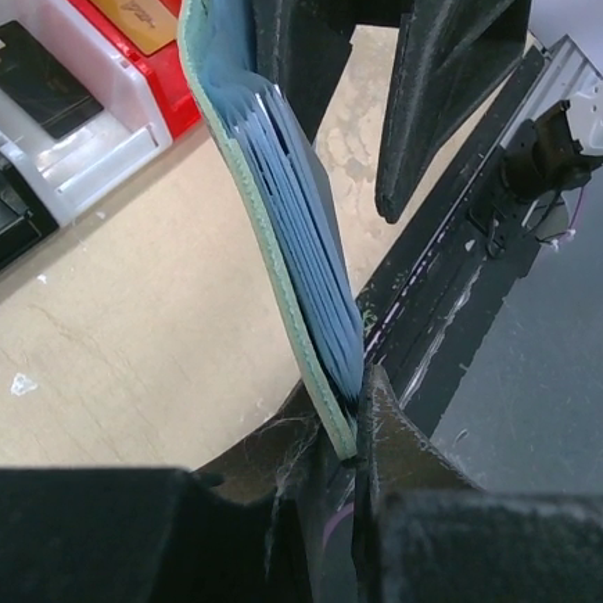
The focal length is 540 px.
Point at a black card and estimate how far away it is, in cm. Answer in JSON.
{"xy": [28, 76], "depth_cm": 45.7}
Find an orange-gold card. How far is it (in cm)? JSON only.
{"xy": [137, 7], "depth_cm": 51.7}
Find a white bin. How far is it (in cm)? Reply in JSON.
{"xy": [104, 139], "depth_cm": 47.5}
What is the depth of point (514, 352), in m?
0.645
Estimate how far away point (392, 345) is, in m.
0.573
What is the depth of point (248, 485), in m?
0.070
